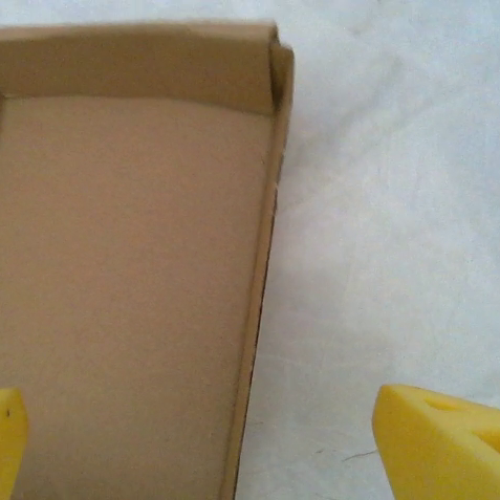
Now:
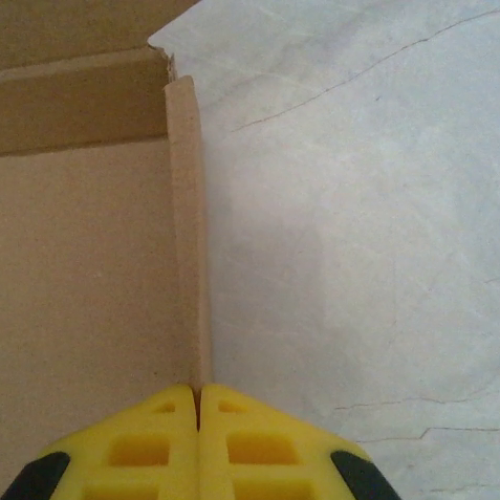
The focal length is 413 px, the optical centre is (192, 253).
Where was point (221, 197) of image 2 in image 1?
[276, 266]
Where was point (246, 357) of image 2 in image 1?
[324, 389]
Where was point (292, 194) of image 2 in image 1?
[331, 254]
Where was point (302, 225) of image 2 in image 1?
[344, 276]
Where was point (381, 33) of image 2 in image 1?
[369, 124]
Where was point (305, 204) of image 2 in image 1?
[342, 260]
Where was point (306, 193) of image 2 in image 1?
[341, 251]
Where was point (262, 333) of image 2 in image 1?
[332, 367]
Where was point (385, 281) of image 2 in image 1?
[419, 307]
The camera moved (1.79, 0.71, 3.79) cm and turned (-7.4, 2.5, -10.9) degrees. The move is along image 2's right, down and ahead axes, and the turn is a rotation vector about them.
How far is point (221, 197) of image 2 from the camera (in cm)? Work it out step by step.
Same point in image 1: (276, 266)
Lens distortion: small
With the camera's turn undone = (276, 266) rotated by (7.4, -2.5, 10.9) degrees = (259, 227)
Disparity in x = 259 - 221 = 38 px
Pixels from centre = 259 - 192 = 67 px
Depth = (focal length * move right - pixels from centre * move ahead) / disparity = (413 * 1.79 - 67 * 3.79) / 38 = (739.27 - 253.93) / 38 = 485.34 / 38 = 12.8 cm
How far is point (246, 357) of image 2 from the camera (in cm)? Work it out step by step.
Same point in image 1: (324, 389)
Lens distortion: small
With the camera's turn undone = (324, 389) rotated by (7.4, -2.5, 10.9) degrees = (278, 351)
Disparity in x = 278 - 246 = 32 px
Pixels from centre = 278 - 192 = 86 px
Depth = (focal length * move right - pixels from centre * move ahead) / disparity = (413 * 1.79 - 86 * 3.79) / 32 = (739.27 - 325.94) / 32 = 413.33 / 32 = 12.9 cm
